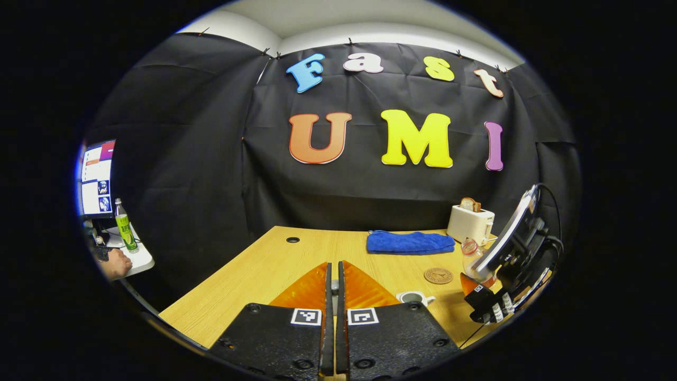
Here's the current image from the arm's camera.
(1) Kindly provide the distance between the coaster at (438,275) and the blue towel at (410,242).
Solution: 20.4cm
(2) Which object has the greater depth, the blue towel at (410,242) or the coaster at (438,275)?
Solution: the blue towel
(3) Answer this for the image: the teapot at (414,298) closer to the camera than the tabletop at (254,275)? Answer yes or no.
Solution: yes
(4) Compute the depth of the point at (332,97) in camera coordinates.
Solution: 74.9cm
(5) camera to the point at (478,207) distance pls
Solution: 52.3cm
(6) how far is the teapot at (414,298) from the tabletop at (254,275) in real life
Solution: 37.4cm
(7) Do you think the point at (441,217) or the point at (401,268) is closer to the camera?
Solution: the point at (401,268)
